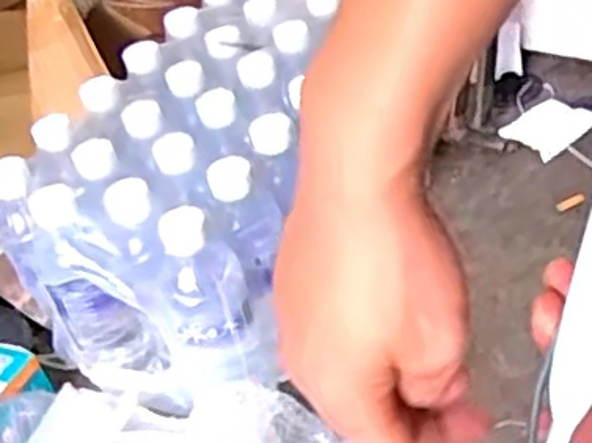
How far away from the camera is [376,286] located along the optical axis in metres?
0.321

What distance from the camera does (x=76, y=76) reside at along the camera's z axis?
87.3cm

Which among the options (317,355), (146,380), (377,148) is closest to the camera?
(377,148)

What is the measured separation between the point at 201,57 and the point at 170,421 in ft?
1.064

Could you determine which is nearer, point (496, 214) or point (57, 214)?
point (57, 214)

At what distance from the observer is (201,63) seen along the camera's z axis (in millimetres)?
819

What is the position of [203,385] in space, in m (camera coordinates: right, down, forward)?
(-0.074, 0.131, 0.735)

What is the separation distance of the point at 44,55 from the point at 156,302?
0.302m

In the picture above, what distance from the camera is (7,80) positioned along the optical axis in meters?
1.159

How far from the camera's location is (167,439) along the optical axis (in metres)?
0.727

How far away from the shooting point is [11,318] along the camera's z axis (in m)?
0.905

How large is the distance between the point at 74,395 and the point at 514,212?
458 mm

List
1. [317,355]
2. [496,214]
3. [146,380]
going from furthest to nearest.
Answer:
[496,214], [146,380], [317,355]

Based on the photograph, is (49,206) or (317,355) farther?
(49,206)

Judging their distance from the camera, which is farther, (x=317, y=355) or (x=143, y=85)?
(x=143, y=85)

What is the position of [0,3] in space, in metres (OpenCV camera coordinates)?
(-0.404, -0.298, 1.305)

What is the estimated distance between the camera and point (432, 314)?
1.057ft

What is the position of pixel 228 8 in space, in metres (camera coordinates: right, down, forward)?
(-0.064, -0.203, 0.891)

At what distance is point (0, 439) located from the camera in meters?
0.744

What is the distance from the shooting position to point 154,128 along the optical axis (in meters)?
0.783

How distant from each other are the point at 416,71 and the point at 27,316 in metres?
0.696

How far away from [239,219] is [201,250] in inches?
2.43
